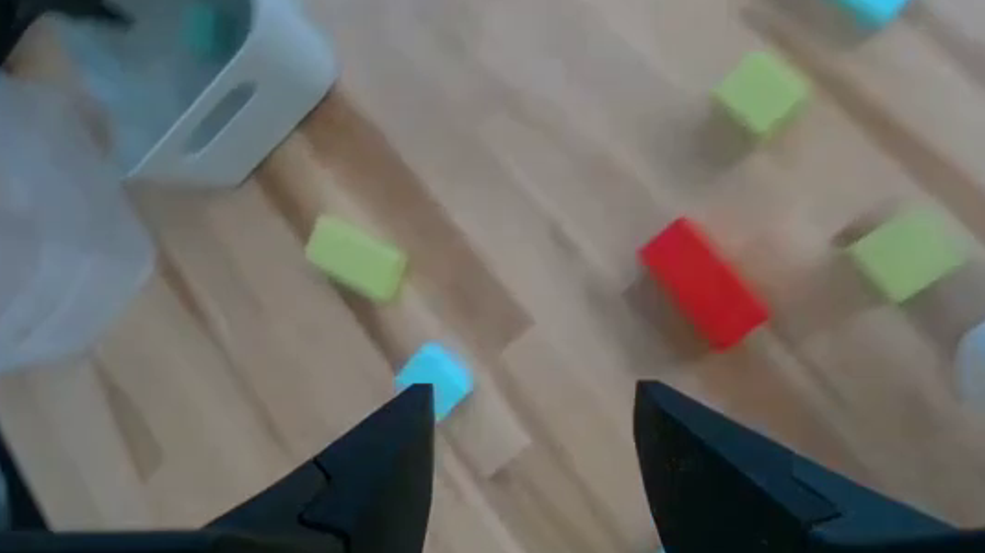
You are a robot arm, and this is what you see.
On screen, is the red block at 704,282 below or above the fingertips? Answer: In the image, the red block at 704,282 is above the fingertips.
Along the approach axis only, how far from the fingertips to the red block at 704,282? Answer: 172 millimeters along the approach axis.
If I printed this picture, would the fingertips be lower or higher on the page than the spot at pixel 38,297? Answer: In the picture, the fingertips appear lower than the spot at pixel 38,297.
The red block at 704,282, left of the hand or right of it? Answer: right
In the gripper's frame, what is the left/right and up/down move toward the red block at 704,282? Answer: Go 93 millimeters to the right and 35 millimeters down.
